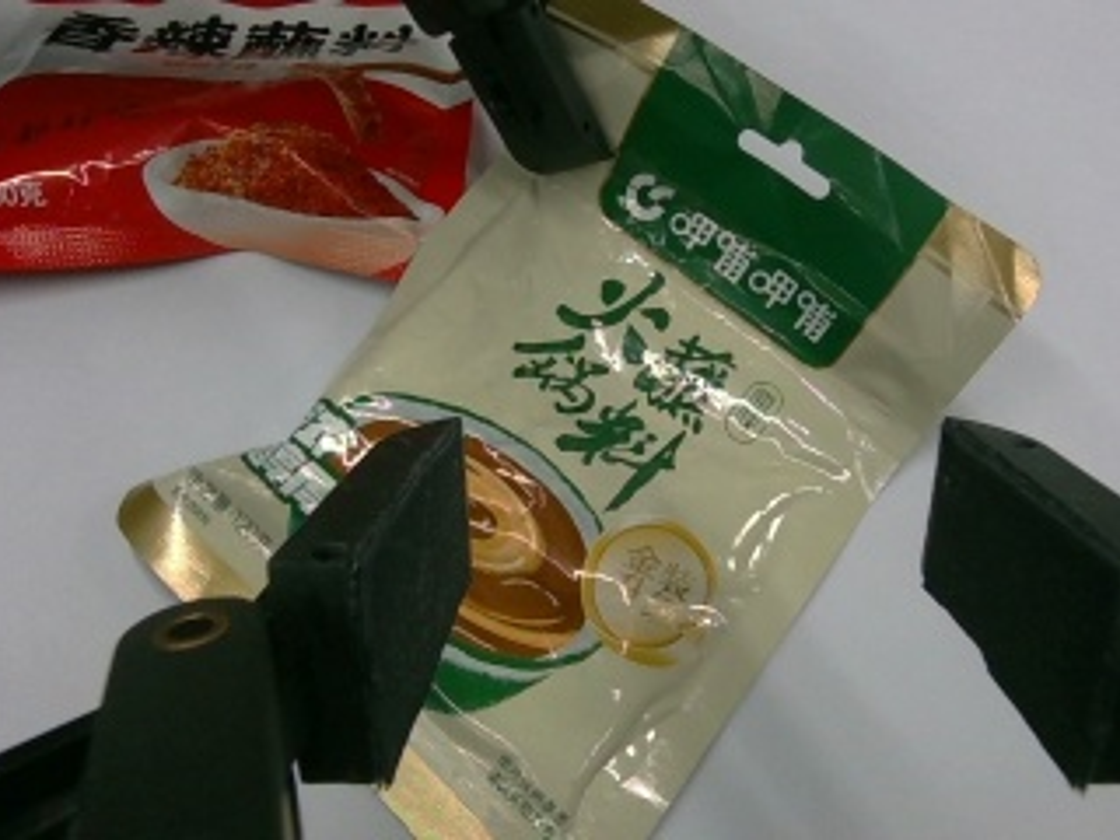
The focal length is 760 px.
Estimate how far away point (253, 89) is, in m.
0.20
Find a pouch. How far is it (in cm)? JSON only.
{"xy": [649, 404], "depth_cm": 17.8}
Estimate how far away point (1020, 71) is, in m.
0.27
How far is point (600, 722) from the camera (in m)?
0.14
